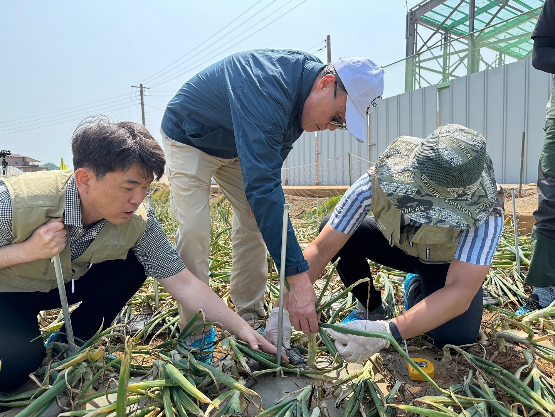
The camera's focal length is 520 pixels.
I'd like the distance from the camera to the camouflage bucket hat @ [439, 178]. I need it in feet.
4.6 ft.
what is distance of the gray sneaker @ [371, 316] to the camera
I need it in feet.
6.0 ft.
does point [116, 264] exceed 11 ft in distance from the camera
Nope.
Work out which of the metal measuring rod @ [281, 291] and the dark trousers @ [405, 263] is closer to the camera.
The metal measuring rod.
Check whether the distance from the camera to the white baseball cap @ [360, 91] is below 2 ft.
Nope.
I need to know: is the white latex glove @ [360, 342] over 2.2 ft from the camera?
Yep.
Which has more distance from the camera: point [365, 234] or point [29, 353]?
Point [365, 234].
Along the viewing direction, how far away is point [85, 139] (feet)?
4.4 ft.
